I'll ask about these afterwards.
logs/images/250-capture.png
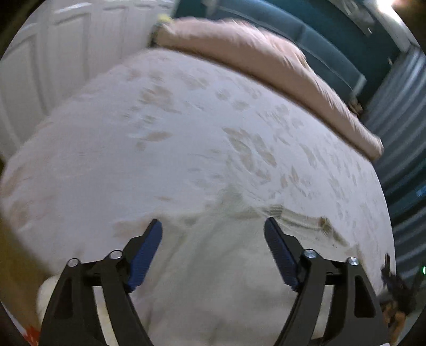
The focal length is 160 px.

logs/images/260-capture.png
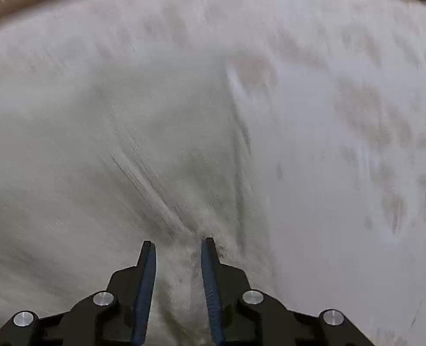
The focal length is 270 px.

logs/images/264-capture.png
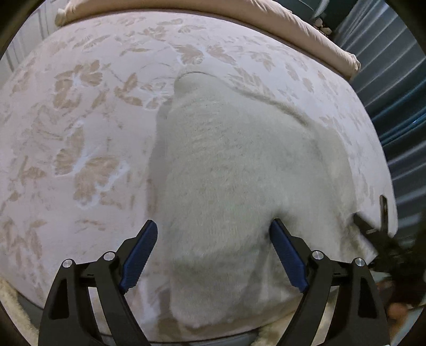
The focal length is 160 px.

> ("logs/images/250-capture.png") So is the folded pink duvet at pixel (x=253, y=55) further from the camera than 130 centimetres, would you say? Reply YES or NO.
NO.
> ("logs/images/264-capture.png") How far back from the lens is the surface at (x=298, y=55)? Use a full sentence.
Relative to the camera, the surface at (x=298, y=55) sits at a depth of 45.7 centimetres.
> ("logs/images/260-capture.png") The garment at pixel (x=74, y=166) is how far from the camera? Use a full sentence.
In camera coordinates, the garment at pixel (x=74, y=166) has a depth of 14.0 centimetres.
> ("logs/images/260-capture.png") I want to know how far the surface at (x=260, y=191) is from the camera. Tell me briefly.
The surface at (x=260, y=191) sits 19.5 centimetres from the camera.
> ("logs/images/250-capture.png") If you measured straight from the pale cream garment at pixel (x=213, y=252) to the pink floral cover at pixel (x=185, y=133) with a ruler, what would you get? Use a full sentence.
In the real scene, the pale cream garment at pixel (x=213, y=252) and the pink floral cover at pixel (x=185, y=133) are separated by 23.0 centimetres, point to point.
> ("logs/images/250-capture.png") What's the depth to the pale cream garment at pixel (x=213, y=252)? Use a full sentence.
The pale cream garment at pixel (x=213, y=252) lies at roughly 21.9 centimetres from the camera.
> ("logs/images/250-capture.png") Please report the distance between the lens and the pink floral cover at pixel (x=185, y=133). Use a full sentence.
The estimated depth of the pink floral cover at pixel (x=185, y=133) from the camera is 32.2 centimetres.
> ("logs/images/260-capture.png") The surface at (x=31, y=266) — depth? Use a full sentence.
From where the picture was taken, the surface at (x=31, y=266) is about 11.4 centimetres away.
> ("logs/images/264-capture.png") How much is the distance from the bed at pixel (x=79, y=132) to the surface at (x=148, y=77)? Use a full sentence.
A string stretched from the bed at pixel (x=79, y=132) to the surface at (x=148, y=77) would measure 13.7 centimetres.
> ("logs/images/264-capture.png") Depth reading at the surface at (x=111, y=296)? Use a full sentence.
The distance between the lens and the surface at (x=111, y=296) is 4.2 centimetres.
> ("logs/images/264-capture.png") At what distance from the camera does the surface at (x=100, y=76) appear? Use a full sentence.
Seen from the camera, the surface at (x=100, y=76) lies at a depth of 18.9 centimetres.
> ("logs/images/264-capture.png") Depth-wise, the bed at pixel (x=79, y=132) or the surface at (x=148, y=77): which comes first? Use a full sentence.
Comparing the bed at pixel (x=79, y=132) and the surface at (x=148, y=77), the smaller distance from the camera belongs to the bed at pixel (x=79, y=132).
